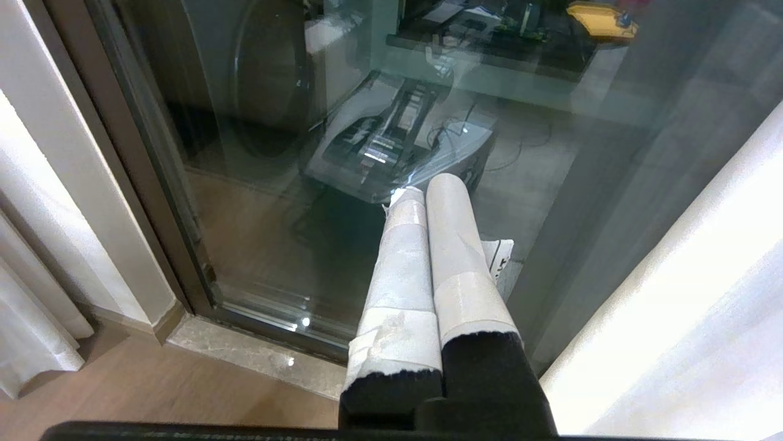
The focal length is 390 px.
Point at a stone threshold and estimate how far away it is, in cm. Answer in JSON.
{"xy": [256, 359], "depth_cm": 96.3}
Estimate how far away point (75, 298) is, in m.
0.96
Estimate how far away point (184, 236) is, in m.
0.84
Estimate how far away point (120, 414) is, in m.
0.88
